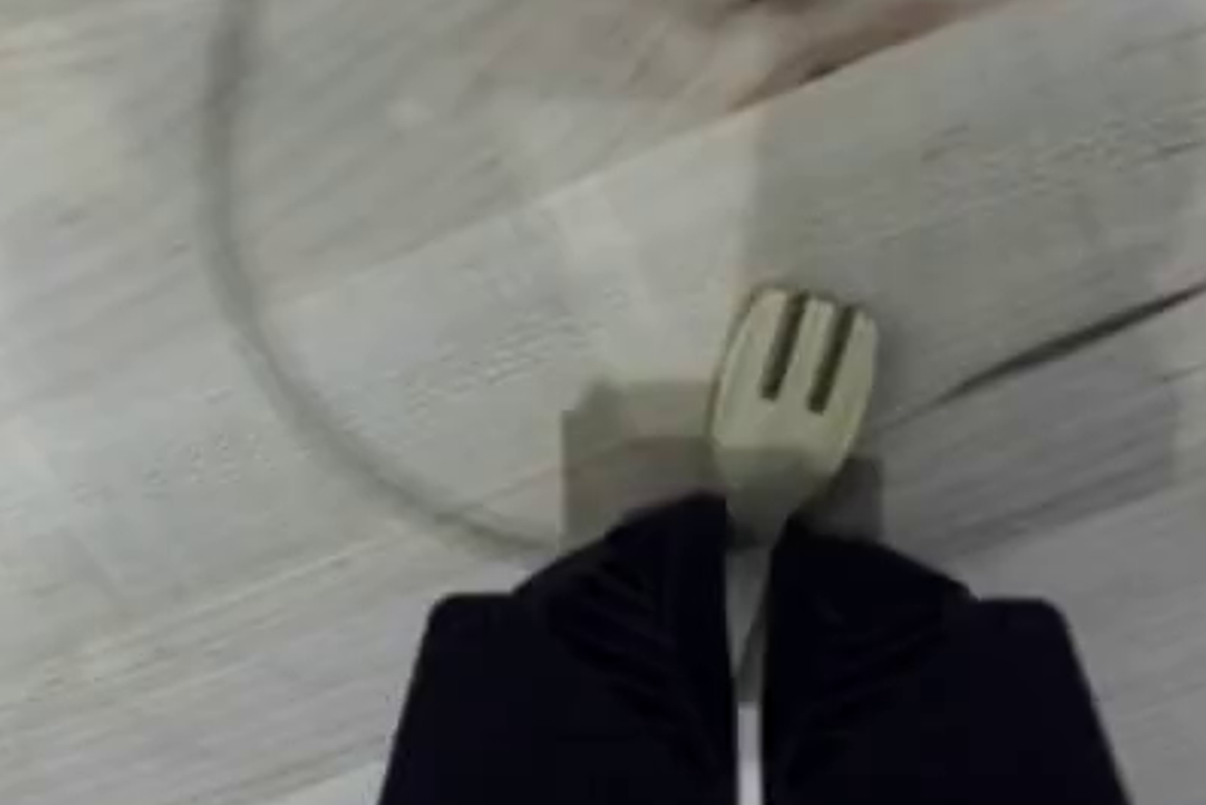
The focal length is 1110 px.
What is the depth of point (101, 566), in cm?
20.8
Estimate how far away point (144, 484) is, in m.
0.202
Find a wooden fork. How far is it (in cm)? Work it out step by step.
Pixel: (779, 402)
Edges: (712, 394), (857, 438)
Apparent size = sqrt((857 - 712)**2 + (438 - 394)**2) = 152 px
Real size ~ 2.7 cm
Distance from the camera = focal length * real size / apparent size = 1110 * 2.7 / 152 = 19.7 cm
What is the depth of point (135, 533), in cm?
20.5
